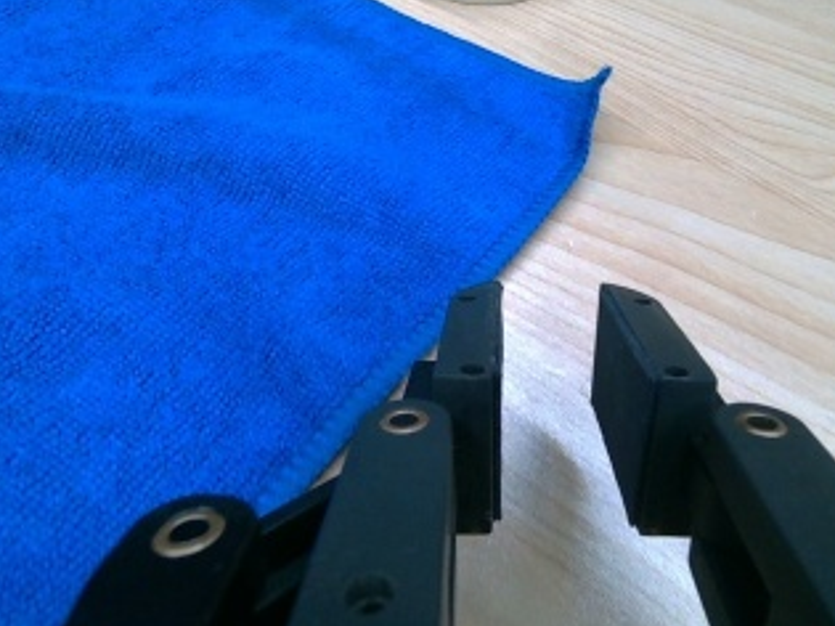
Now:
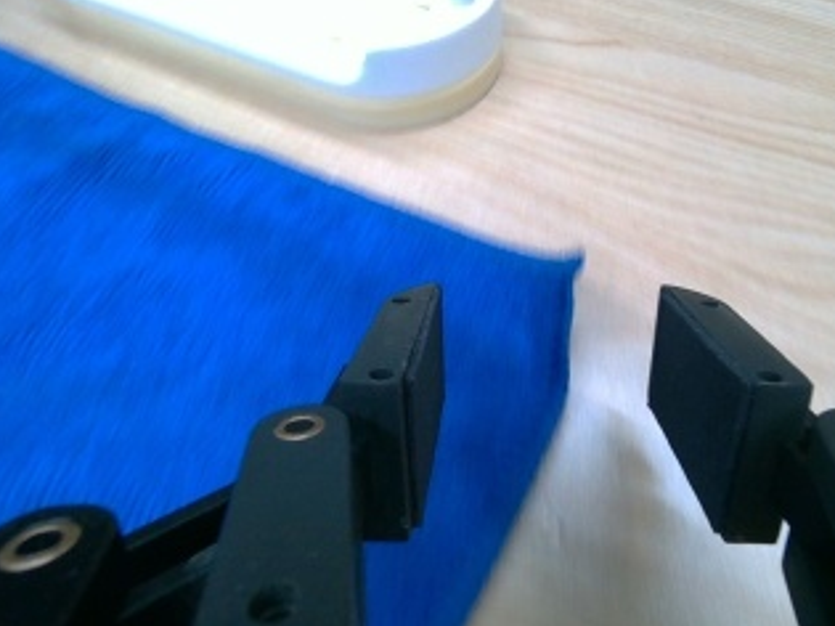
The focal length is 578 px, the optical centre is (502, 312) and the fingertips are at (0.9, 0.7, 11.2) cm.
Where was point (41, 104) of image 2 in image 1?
out of view
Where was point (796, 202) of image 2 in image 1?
[770, 91]
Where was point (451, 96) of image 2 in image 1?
out of view
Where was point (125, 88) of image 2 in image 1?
out of view
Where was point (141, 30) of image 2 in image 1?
out of view
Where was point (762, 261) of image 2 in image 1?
[736, 119]
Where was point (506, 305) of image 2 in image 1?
[547, 112]
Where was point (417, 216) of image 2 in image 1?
[486, 49]
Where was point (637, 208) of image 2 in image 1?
[650, 77]
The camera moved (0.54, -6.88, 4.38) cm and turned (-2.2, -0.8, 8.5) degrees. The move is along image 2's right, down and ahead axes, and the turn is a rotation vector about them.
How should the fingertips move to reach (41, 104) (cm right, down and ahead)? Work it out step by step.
Same point in image 1: out of view, so can't triangulate
Estimated depth ≈ 17.5 cm
Right of the camera ≈ -14.1 cm
Down from the camera ≈ -6.4 cm
Offset = (right, down, depth) − fingertips = (-14.1, -6.4, 17.5) − (0.9, 0.7, 11.2) = (-15.0, -7.1, 6.3) cm
Between the fingers? no
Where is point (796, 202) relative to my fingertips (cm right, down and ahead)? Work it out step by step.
Same point in image 1: (770, 91)
Lens distortion: small
Without the rotation = (770, 91) rotated by (2.2, 0.8, -8.5) degrees = (746, 25)
Shift in y = 25 − 202 = -177 px
Pixels from centre = 25 − 312 = -287 px
Depth = (focal length × move down − pixels from centre × move ahead) ÷ shift = (578 × (-6.88) − (-287) × 4.38) ÷ (-177) = (-3976.64 − (-1257.06)) ÷ (-177) = -2719.58 ÷ (-177) = 15.4 cm
Right of the camera = (x − centre x) × depth ÷ focal length = (796 − 502) × 15.4 ÷ 578 = 7.8 cm
Down from the camera = (y − centre y) × depth ÷ focal length = (202 − 312) × 15.4 ÷ 578 = -2.9 cm
Offset = (right, down, depth) − fingertips = (7.8, -2.9, 15.4) − (0.9, 0.7, 11.2) = (6.9, -3.6, 4.2) cm
Between the fingers? no
